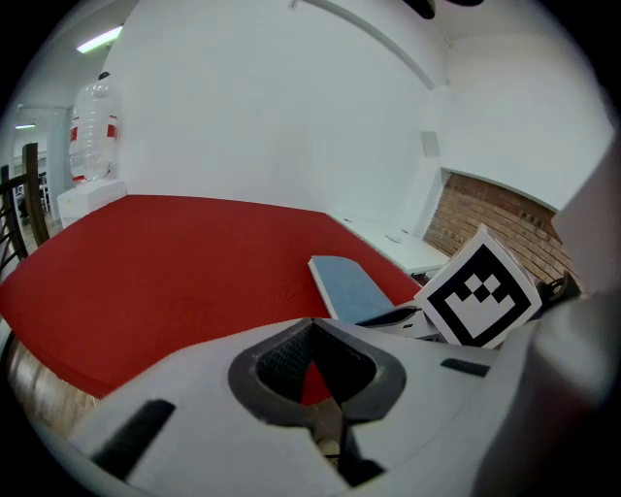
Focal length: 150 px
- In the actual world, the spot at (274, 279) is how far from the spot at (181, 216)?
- 42 centimetres
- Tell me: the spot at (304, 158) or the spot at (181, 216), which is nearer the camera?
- the spot at (181, 216)
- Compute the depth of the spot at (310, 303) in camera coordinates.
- 25 centimetres
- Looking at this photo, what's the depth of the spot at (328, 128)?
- 67 centimetres
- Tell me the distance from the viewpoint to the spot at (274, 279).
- 28 centimetres
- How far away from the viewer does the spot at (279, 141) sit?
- 63 centimetres
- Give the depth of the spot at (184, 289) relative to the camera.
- 19 centimetres
